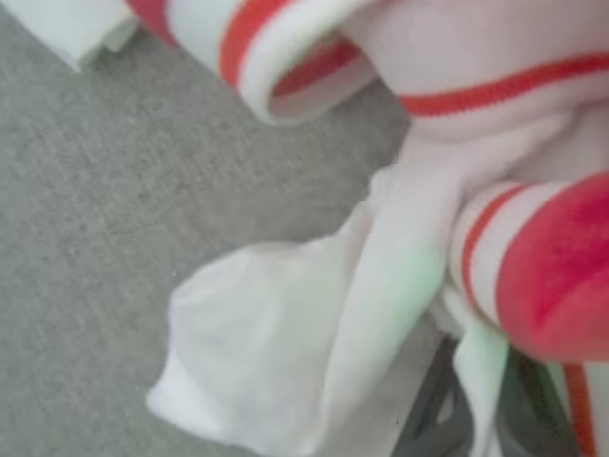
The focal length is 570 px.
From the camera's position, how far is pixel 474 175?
8.2cm

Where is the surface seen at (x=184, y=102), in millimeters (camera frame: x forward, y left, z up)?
(120, 21, 23)

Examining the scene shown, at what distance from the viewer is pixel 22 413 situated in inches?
5.08

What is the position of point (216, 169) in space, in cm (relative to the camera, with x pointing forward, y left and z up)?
(11.6, 1.5, 1.1)

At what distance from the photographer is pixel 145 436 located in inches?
4.66

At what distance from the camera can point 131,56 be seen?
0.12 metres

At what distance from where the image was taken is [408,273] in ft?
0.27

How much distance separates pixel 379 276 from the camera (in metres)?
0.08

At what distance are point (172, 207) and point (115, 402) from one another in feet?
0.12

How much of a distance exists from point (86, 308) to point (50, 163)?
1.16 inches

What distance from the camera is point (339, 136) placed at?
10.8 cm

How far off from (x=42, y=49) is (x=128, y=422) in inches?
2.95

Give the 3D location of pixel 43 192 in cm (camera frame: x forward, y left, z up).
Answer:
(13.1, 4.9, 0.7)

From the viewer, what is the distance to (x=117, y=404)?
0.12 metres

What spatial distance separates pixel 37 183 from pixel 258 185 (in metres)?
0.05

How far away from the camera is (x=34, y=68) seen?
0.13 m

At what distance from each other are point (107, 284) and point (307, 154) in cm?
4.6

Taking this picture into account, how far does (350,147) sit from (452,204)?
30 mm
